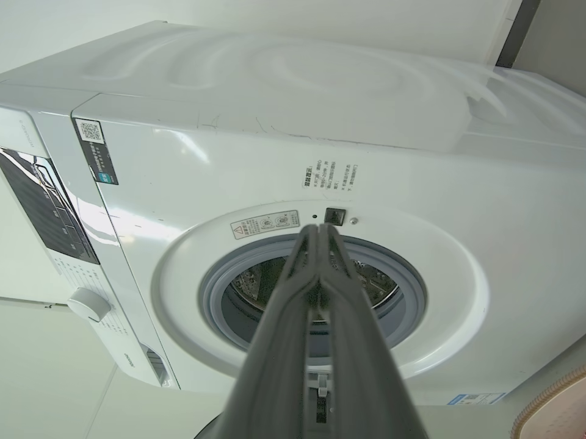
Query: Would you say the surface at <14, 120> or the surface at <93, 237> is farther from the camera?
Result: The surface at <93, 237> is further away.
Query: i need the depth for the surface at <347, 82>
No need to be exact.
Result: The surface at <347, 82> sits about 41 centimeters away.
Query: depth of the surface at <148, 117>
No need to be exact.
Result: The depth is 27 centimeters.
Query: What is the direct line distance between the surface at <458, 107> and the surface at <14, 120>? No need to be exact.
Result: Around 48 centimeters, point to point.
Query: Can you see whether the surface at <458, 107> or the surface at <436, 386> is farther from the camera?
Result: It would be the surface at <436, 386>.
